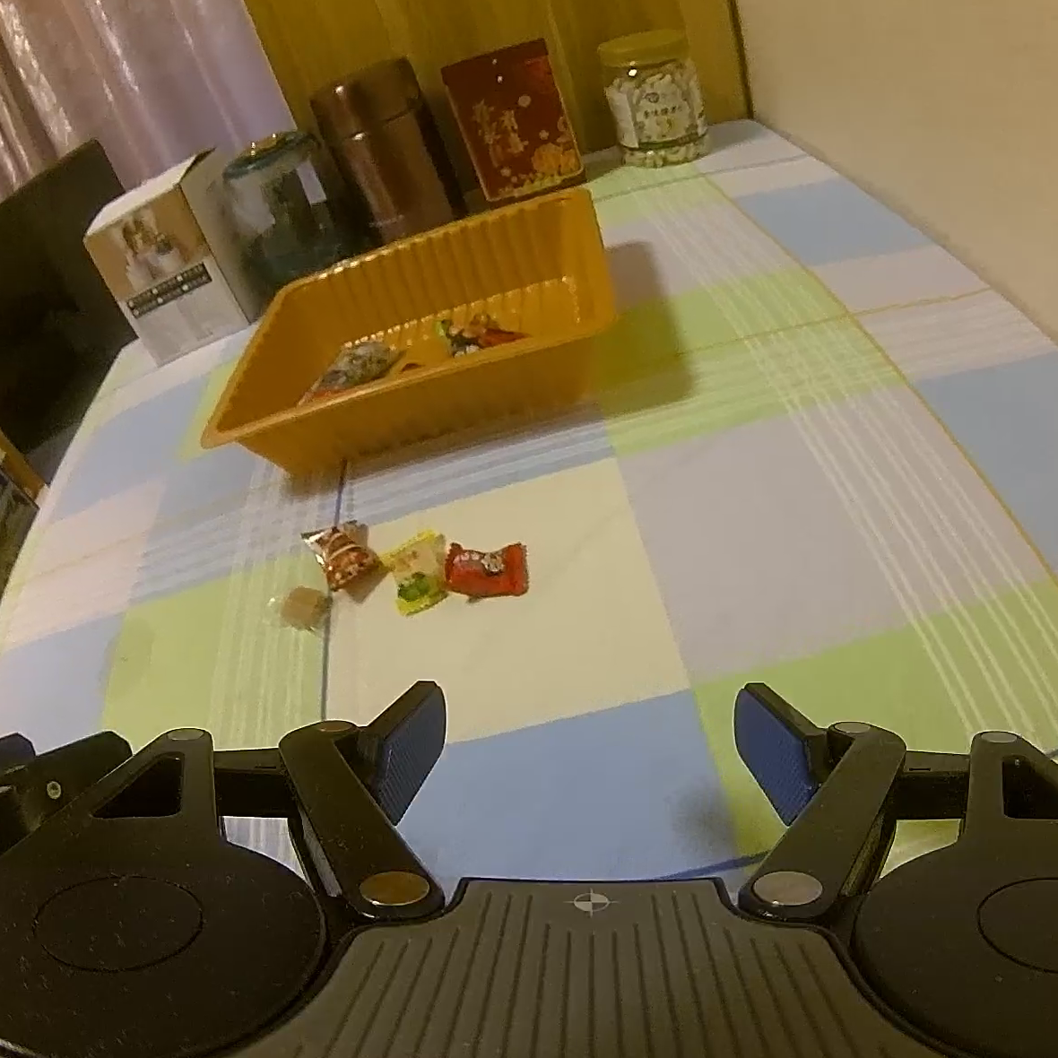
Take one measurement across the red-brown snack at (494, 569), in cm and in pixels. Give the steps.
Actual size ≈ 3.9 cm
Opposite edges: (446, 569), (526, 569)
Apparent size = 526 - 446 = 80 px
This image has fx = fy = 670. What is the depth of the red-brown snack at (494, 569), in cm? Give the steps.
Distance from the camera = focal length * actual size / apparent size = 670 * 3.9 / 80 = 32.7 cm
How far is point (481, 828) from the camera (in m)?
0.247
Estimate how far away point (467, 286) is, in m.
0.502
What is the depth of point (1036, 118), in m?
0.271
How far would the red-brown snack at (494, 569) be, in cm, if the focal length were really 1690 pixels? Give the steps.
Distance from the camera = focal length * actual size / apparent size = 1690 * 3.9 / 80 = 82.4 cm
